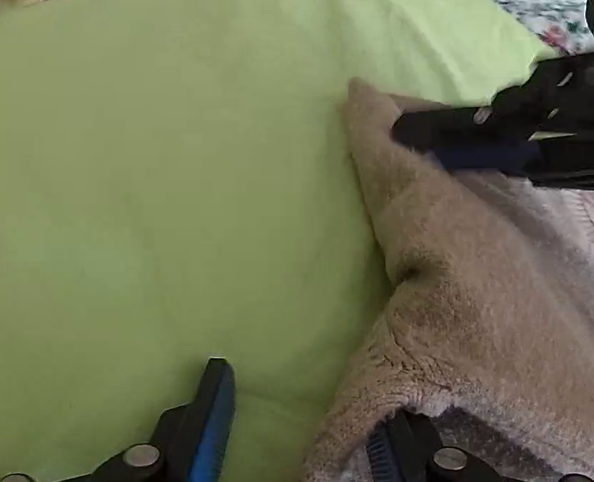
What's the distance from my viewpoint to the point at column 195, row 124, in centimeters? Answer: Approximately 18.7 centimeters.
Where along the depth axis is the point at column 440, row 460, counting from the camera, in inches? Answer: Approximately 3.0 inches.
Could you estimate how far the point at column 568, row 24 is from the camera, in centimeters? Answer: Approximately 37.7 centimeters.
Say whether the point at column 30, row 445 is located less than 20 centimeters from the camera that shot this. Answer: Yes.
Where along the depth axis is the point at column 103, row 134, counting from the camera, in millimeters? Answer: Approximately 165 millimeters.
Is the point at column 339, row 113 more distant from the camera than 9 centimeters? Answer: Yes.
